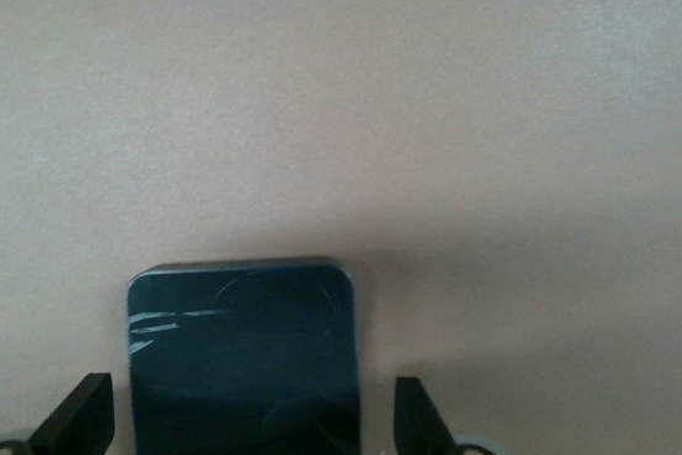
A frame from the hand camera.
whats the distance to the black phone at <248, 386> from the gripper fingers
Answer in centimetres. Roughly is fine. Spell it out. One centimetre
